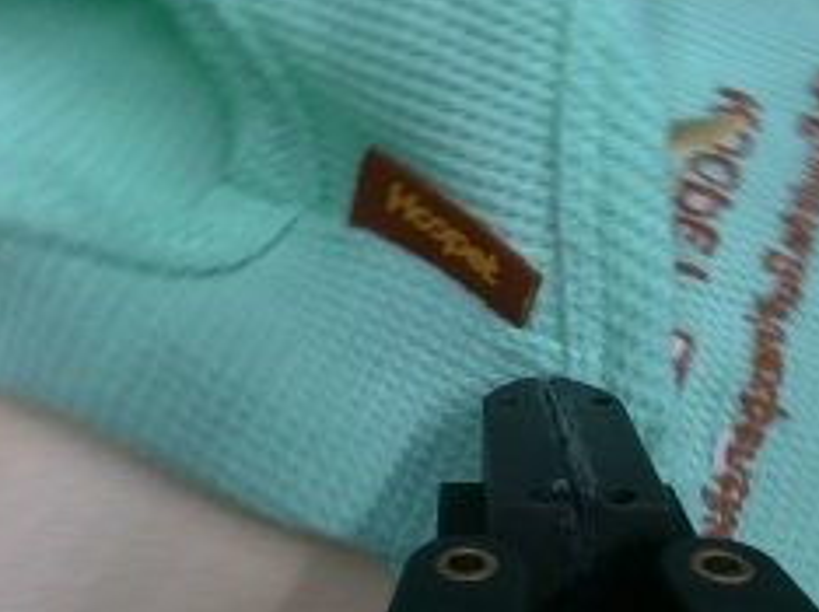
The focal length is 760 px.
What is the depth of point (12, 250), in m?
0.092
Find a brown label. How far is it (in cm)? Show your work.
Location: (446, 236)
Endpoints: (357, 181), (535, 293)
Apparent size = √((535 − 357)² + (293 − 181)²) = 210 px
Real size ≈ 3.0 cm
Distance from the camera = focal length × real size ÷ apparent size = 760 × 3.0 ÷ 210 = 10.9 cm
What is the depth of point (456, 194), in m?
0.103
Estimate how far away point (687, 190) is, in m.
0.118
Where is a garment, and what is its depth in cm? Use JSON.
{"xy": [789, 326], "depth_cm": 11.1}
